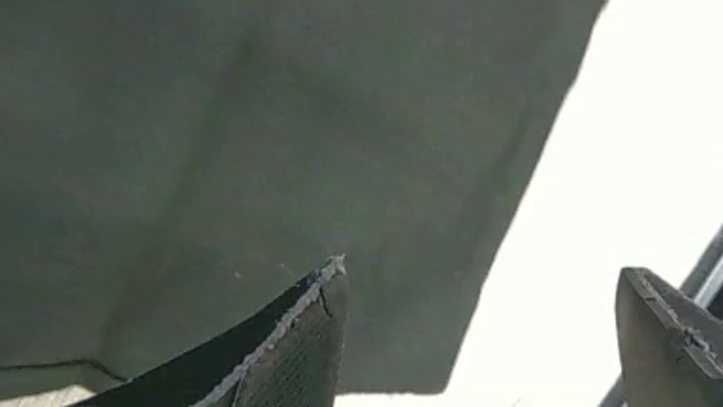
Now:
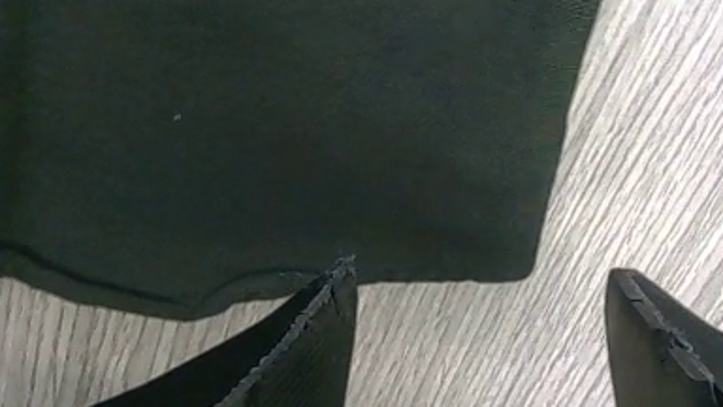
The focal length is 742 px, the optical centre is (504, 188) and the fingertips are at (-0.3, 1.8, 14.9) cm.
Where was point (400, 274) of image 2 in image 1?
[365, 385]
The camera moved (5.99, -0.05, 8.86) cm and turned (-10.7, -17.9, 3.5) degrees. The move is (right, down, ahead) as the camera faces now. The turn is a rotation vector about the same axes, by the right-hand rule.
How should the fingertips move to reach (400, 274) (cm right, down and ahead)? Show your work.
Match in image 1: (365, 385)
Lens distortion: small
With the camera's turn undone = (365, 385) rotated by (10.7, 17.9, -3.5) degrees = (608, 241)
Disparity in x = 608 − 400 = 208 px
Pixels from centre = 608 − 504 = 104 px
Depth = (focal length × move right − pixels from centre × move ahead) ÷ disparity = (742 × 5.99 − 104 × 8.86) ÷ 208 = (4444.58 − 921.44) ÷ 208 = 3523.14 ÷ 208 = 16.9 cm
Right of the camera = (x − centre x) × depth ÷ focal length = (400 − 504) × 16.9 ÷ 742 = -2.4 cm
Down from the camera = (y − centre y) × depth ÷ focal length = (274 − 188) × 16.9 ÷ 742 = 2.0 cm
Offset = (right, down, depth) − fingertips = (-2.4, 2.0, 16.9) − (-0.3, 1.8, 14.9) = (-2.1, 0.2, 2.0) cm
Between the fingers? maybe
